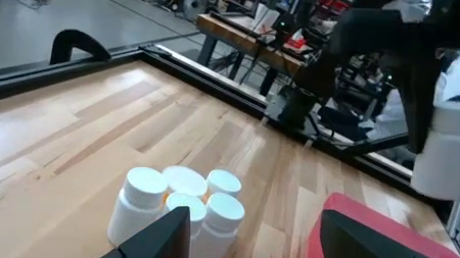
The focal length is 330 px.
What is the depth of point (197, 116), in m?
0.610
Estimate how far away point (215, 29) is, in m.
1.618
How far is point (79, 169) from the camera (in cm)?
36.7
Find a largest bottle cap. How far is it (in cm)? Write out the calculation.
Location: (144, 185)
Opposite edges: (126, 181), (162, 194)
Apparent span = sqrt((162 - 126)^2 + (194 - 181)^2) = 38 px
Physical span ≈ 3.2 cm
Distance from the camera = focal length * physical span / apparent span = 330 * 3.2 / 38 = 27.8 cm
